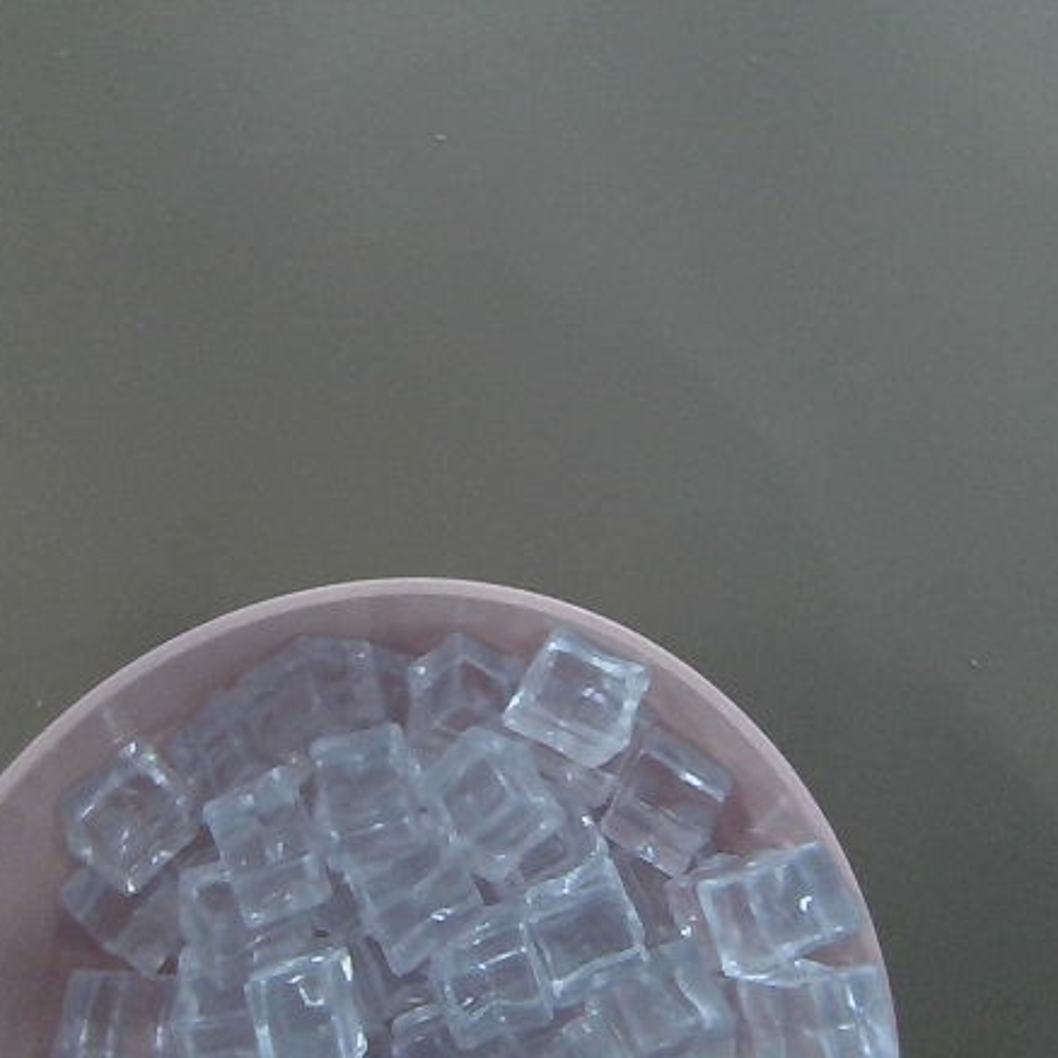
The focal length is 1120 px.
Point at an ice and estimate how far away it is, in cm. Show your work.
Pixel: (576, 701)
Endpoints: (524, 672), (631, 724)
Apparent size = √((631 − 524)² + (724 − 672)²) = 119 px
Real size ≈ 2.5 cm
Depth = focal length × real size / apparent size = 1120 × 2.5 / 119 = 23.5 cm
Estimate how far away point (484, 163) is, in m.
0.360
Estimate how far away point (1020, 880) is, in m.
0.343
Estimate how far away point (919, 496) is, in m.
0.363
